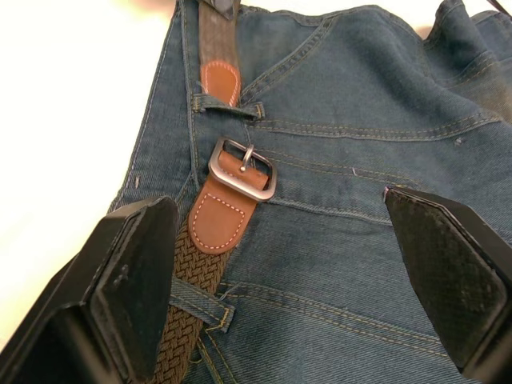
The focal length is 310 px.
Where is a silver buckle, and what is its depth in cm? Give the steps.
Location: (264, 195)
Opposite edges: (212, 152), (275, 183)
Size in the image = √((275 − 212)² + (183 − 152)²) = 70 px
Physical size ≈ 4.1 cm
Distance = focal length × physical size / size in the image = 310 × 4.1 / 70 = 18.2 cm
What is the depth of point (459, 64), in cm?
28.8
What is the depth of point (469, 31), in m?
0.28
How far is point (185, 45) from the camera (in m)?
0.23
